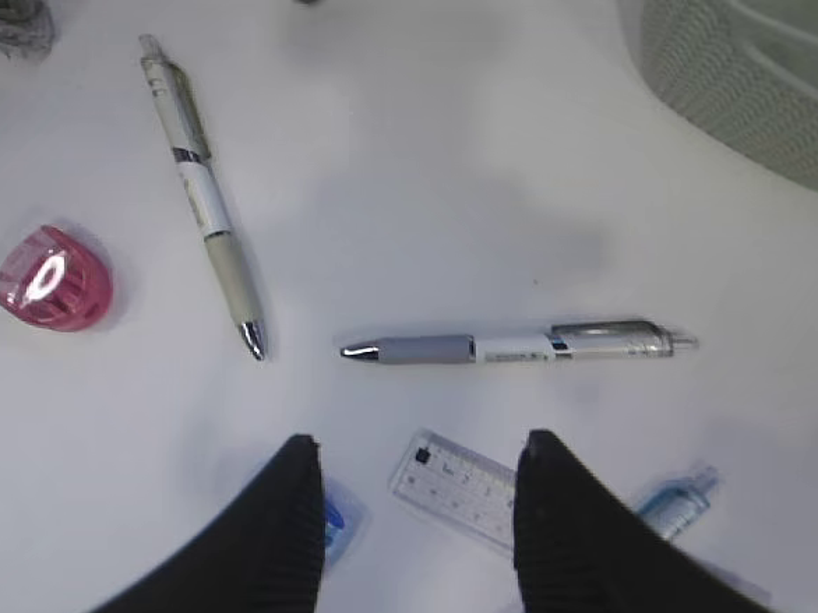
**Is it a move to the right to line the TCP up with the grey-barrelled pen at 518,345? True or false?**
true

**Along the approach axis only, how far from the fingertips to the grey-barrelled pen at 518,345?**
Something like 151 mm.

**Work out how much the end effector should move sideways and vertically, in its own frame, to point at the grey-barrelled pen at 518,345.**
The gripper should go 45 mm to the right and 58 mm down.

